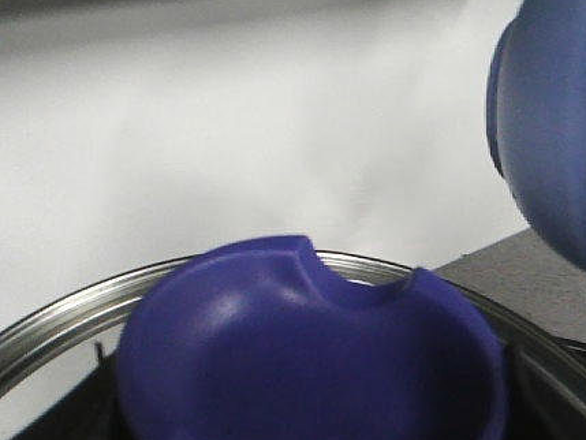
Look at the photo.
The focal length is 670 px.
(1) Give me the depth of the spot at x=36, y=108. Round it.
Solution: Approx. 35 centimeters
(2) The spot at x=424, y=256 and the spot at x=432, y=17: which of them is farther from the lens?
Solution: The spot at x=424, y=256
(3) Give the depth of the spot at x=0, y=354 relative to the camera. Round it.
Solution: Approx. 16 centimeters
